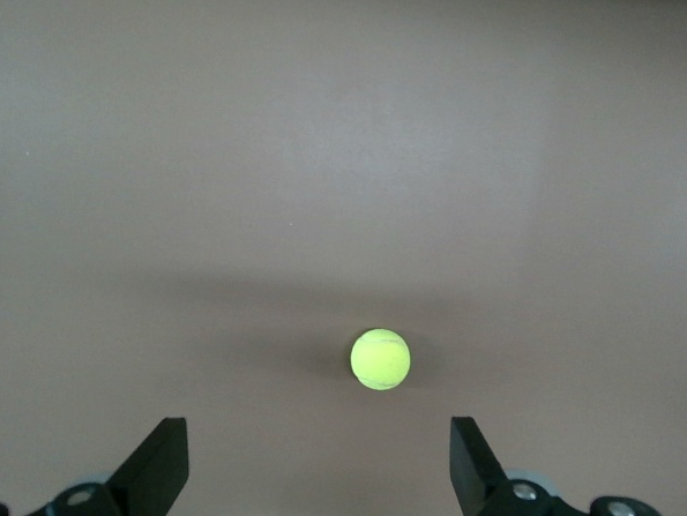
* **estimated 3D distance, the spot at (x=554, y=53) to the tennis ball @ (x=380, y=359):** 15 inches
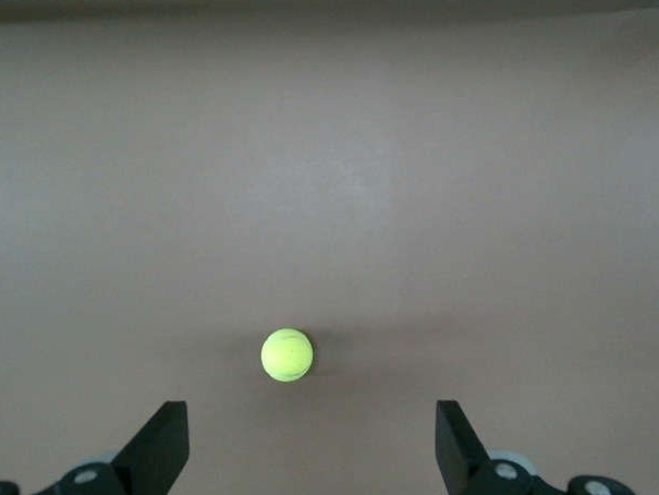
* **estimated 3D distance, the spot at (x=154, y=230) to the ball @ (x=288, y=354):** 9 inches
